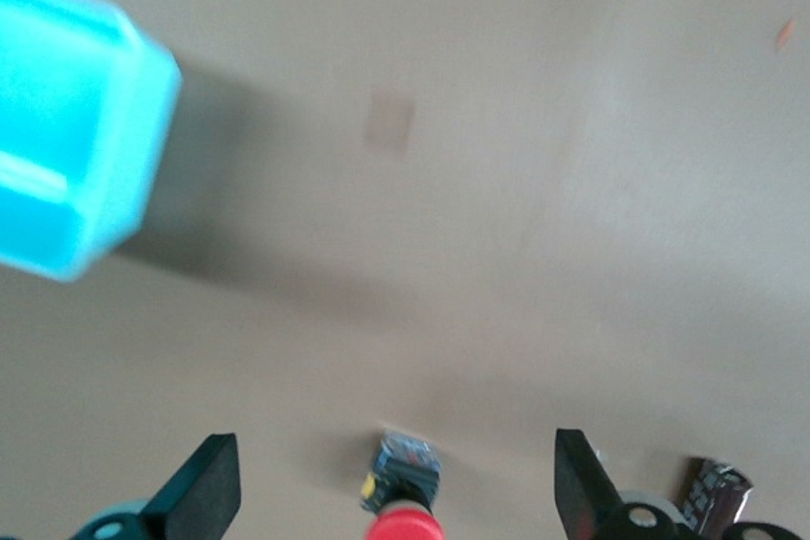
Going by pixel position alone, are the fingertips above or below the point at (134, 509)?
The fingertips appear above the point at (134, 509) in the image.
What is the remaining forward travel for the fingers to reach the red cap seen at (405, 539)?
About 8.3 cm, forward only.
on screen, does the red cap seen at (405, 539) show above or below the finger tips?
In the shot, the red cap seen at (405, 539) is below the finger tips.
